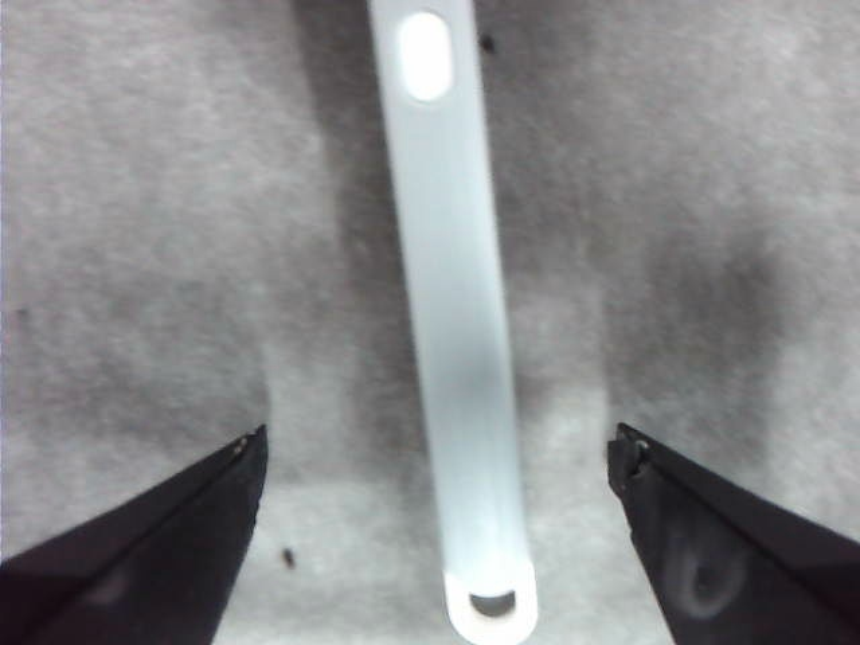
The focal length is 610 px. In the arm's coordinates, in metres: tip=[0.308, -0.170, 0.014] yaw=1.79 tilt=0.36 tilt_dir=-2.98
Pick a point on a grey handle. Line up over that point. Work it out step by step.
Grey handle: pixel (457, 336)
Spot straight below the gripper: (439, 446)
Offset right in the picture ≈ 0.003 m
Offset up in the picture ≈ 0.024 m
Picture right, in the arm's axes = (cos(yaw), sin(yaw)) = (cos(1.79), sin(1.79)) = (-0.217, 0.976)
Picture up, in the arm's axes = (-sin(yaw), cos(yaw)) = (-0.976, -0.217)
Move = offset right × picture right + offset up × picture up = 0.003 × (-0.217, 0.976) + 0.024 × (-0.976, -0.217) = (-0.024, -0.002) m
Goal = tip + move = (0.308, -0.170) + (-0.024, -0.002) = (0.284, -0.172) m
Length of the move = √((-0.024)² + (-0.002)²) = 0.024 m
Lined up to begin with (within 0.02 m)? 0.024 ≥ 0.02, so no
